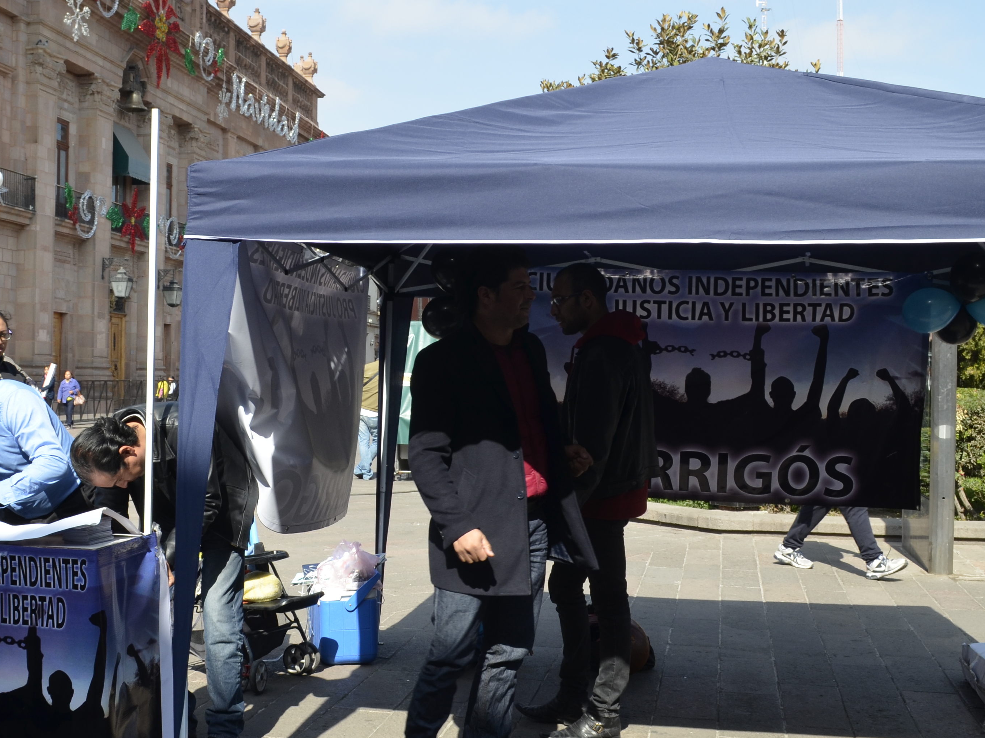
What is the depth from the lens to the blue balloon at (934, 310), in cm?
600.4
